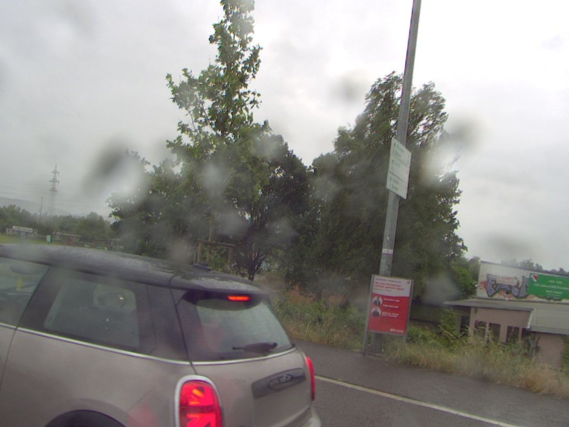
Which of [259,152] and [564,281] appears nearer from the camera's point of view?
[259,152]

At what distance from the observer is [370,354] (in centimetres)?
802

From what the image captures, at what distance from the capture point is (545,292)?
5093 cm

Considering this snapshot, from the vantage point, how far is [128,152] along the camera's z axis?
43366mm

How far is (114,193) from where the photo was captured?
46581 mm

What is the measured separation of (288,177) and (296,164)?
1.51m

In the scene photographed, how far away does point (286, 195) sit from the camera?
45435mm

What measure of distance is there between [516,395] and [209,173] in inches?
285

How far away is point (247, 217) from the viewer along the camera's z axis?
47087mm

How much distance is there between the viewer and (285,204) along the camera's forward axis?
4053 cm

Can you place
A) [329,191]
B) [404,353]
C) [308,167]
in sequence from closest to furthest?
[404,353] < [329,191] < [308,167]

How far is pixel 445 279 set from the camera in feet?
167

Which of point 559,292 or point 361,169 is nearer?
point 361,169

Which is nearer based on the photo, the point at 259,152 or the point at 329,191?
the point at 259,152

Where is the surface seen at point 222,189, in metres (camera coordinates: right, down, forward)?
(-1.43, -0.52, 11.42)

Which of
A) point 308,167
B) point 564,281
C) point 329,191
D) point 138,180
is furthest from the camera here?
point 564,281

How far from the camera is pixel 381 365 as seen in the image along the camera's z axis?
751 cm

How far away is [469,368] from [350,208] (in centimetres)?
2752

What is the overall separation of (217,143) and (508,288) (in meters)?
49.3

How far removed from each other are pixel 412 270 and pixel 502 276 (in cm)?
2143

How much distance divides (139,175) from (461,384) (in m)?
38.7

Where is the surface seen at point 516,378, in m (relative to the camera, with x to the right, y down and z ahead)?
(3.33, 2.30, 7.36)

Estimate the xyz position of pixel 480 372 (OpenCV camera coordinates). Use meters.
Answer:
(2.85, 2.25, 7.42)
